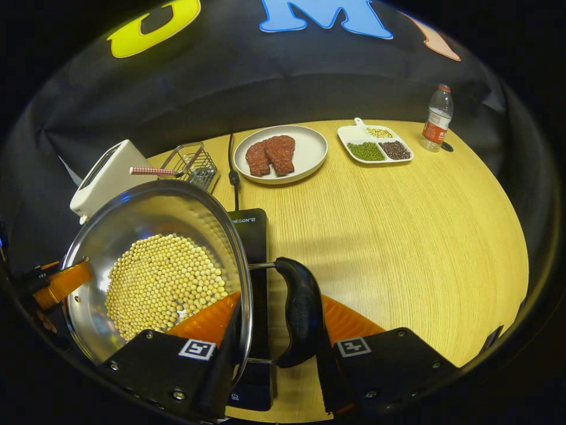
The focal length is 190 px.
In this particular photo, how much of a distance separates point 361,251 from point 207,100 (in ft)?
1.816

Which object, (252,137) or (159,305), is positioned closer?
(159,305)

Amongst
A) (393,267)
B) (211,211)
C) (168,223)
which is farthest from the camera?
(393,267)

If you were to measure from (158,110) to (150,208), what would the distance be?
422 mm

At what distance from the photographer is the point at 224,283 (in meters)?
0.170

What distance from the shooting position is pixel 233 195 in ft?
1.227

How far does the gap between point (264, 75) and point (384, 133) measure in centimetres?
35.8

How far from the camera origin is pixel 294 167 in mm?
381

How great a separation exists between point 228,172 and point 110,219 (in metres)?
0.290

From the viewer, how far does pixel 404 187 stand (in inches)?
12.73

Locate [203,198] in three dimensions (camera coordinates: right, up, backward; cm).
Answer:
(-6.6, 1.4, -14.9)

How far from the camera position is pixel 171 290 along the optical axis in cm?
16.9

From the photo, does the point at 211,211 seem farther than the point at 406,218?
No

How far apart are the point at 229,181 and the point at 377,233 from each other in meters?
0.316

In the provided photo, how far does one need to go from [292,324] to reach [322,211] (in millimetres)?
253

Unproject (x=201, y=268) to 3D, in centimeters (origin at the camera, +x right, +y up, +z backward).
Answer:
(-8.7, -6.9, -18.4)

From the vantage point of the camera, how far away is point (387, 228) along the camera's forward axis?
0.282 m

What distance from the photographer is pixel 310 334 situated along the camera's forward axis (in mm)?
86

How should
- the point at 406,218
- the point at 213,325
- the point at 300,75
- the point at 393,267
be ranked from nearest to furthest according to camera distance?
the point at 213,325
the point at 393,267
the point at 406,218
the point at 300,75

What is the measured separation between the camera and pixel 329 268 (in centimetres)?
26.3

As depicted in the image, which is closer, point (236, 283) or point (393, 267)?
point (236, 283)

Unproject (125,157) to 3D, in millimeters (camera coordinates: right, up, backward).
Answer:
(-354, 146, -306)

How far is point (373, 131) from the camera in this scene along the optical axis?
42.5cm
